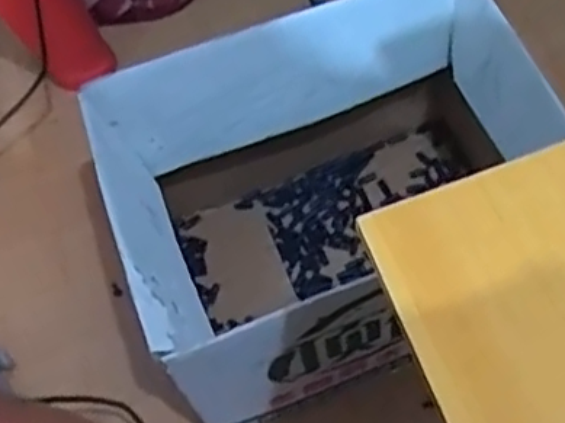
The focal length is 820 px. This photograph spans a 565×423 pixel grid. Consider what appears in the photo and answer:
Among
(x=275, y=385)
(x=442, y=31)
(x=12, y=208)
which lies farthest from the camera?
(x=12, y=208)

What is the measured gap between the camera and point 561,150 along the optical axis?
414 millimetres

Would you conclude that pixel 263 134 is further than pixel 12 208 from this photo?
No

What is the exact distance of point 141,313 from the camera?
63.2 centimetres

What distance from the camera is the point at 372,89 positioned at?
2.831 feet

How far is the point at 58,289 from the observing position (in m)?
0.982

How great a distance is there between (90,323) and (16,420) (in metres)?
0.733

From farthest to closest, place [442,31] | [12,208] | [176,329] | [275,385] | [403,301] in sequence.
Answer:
[12,208], [442,31], [275,385], [176,329], [403,301]

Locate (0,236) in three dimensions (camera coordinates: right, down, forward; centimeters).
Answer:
(-32.8, 2.8, 97.6)

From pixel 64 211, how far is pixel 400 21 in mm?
452

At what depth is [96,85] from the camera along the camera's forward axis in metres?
0.759

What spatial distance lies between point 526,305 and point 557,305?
14mm

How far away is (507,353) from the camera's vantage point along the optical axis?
0.359 metres

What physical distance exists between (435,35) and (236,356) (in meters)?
0.398

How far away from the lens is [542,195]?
1.316 ft

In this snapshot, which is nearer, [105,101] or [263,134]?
[105,101]

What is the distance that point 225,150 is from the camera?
0.859m

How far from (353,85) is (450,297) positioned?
495mm

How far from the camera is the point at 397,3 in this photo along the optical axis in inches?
31.34

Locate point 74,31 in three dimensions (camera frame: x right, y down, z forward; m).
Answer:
(-0.277, -0.241, 1.097)

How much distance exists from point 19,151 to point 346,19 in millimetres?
516

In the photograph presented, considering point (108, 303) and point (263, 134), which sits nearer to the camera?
point (263, 134)

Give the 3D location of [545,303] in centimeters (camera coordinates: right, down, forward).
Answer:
(12.1, 4.2, 37.1)
